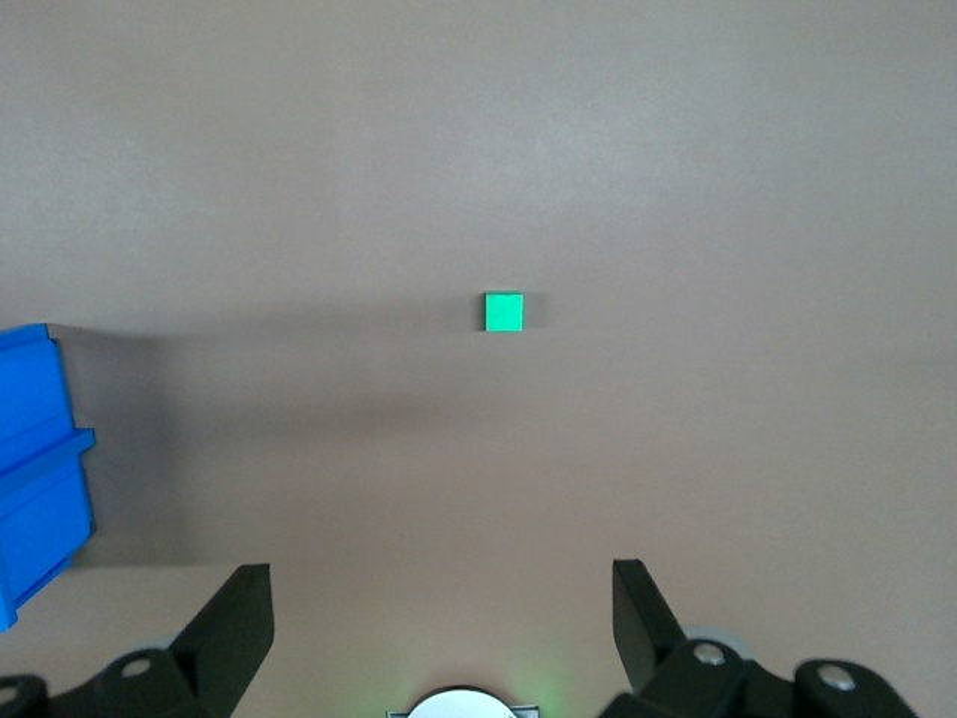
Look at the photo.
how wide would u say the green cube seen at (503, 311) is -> 3.8 centimeters
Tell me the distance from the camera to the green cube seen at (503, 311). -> 56.2 centimeters
